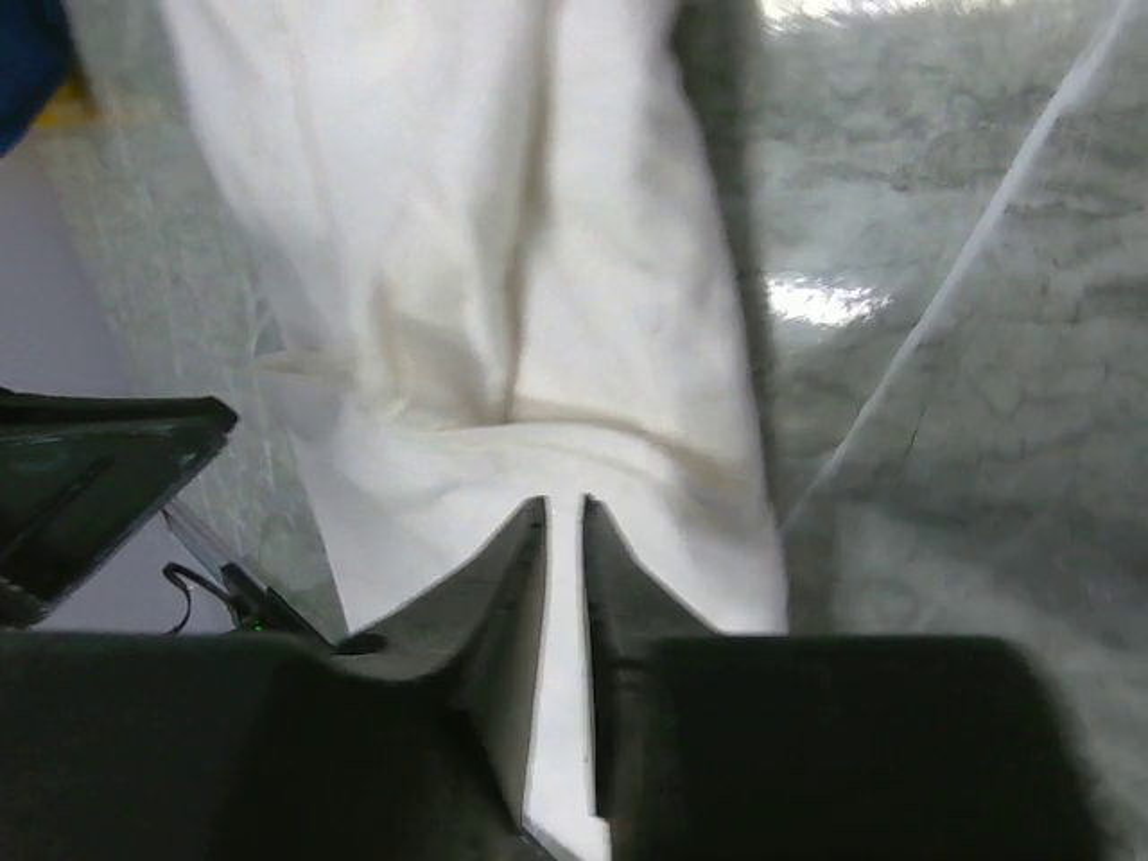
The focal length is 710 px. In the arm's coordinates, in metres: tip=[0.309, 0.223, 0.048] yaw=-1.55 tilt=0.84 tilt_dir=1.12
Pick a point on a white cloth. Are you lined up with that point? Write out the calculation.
White cloth: pixel (463, 183)
Where the gripper would land if lowered vertically: (672, 450)
Gap right in the image ≈ -0.054 m
Gap up in the image ≈ 0.057 m
Image right, in the arm's axes = (cos(yaw), sin(yaw)) = (cos(-1.55), sin(-1.55)) = (0.021, -1.000)
Image up, in the arm's axes = (-sin(yaw), cos(yaw)) = (1.000, 0.021)
Move = gap right * image right + gap up * image up = -0.054 * (0.021, -1.000) + 0.057 * (1.000, 0.021) = (0.056, 0.055) m
New position = tip + move = (0.309, 0.223) + (0.056, 0.055) = (0.365, 0.278) m
Distance to move = sqrt(0.056^2 + 0.055^2) = 0.078 m
Lined up (within 0.02 m)? 0.078 >= 0.02, so no
